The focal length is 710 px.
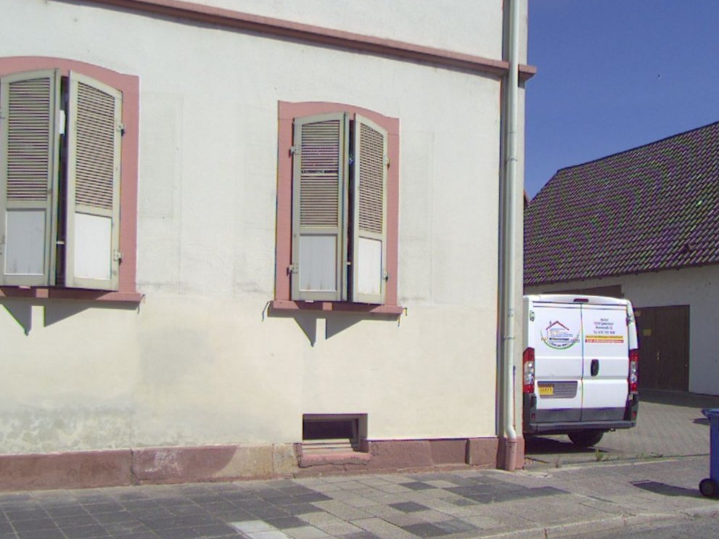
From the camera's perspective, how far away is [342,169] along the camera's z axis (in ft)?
24.7

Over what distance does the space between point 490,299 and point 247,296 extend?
2.98 meters

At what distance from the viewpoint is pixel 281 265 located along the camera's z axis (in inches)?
291

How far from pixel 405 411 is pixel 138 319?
3.09 meters

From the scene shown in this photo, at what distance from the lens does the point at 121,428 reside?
256 inches

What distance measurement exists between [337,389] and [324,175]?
2147mm

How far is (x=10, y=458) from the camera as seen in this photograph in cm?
601

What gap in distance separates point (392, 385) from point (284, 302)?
1.58 meters

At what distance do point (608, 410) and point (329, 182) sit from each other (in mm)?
5837

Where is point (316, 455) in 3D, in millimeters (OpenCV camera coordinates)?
(-450, 1875, 7367)

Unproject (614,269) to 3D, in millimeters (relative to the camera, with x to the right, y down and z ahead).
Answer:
(8532, 66, 25356)

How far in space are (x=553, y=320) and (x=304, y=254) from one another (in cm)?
452

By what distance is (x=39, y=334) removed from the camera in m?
6.27

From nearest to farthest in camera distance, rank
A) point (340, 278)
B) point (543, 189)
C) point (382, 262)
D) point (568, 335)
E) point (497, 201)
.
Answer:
point (340, 278) → point (382, 262) → point (497, 201) → point (568, 335) → point (543, 189)

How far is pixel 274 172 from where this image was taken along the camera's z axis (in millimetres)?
7453

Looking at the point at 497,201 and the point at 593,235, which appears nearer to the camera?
the point at 497,201

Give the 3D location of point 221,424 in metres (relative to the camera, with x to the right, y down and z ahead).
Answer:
(-1.39, 1.48, 6.97)

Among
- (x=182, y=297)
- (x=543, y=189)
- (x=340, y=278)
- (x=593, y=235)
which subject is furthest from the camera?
(x=543, y=189)

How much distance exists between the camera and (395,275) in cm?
799

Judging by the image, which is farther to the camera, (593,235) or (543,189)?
(543,189)

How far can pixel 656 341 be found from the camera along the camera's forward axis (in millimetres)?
23906

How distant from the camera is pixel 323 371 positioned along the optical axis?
752 cm

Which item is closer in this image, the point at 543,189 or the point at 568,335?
the point at 568,335
